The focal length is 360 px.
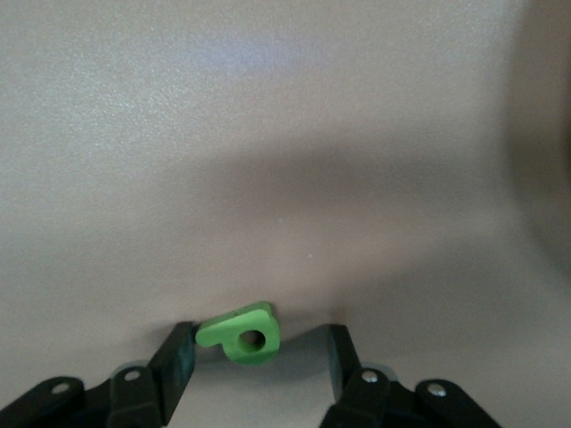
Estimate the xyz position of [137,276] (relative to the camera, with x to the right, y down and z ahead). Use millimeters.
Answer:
(-61, 26, 147)

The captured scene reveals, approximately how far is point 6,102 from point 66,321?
9.0 centimetres

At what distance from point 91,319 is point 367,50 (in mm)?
155

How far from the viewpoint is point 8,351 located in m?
0.153

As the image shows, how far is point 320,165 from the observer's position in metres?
0.138

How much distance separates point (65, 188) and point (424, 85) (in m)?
0.144

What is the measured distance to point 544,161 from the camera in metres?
0.137

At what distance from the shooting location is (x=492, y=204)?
0.141 m

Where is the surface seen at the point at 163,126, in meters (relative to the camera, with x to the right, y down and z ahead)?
(-0.046, -0.033, 0.134)

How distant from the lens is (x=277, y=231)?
0.143 m

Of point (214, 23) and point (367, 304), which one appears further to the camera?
point (367, 304)

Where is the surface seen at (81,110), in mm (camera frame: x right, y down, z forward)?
(-77, -39, 133)

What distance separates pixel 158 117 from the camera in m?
0.134

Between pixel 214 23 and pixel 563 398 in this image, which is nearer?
pixel 214 23

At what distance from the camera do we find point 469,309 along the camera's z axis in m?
0.151

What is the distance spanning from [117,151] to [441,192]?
128 millimetres

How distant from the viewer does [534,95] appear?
13.2 centimetres

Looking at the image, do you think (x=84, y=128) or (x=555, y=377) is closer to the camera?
(x=84, y=128)

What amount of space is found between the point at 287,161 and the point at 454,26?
0.078m

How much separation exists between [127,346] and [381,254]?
11.6cm

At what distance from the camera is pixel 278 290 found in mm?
149
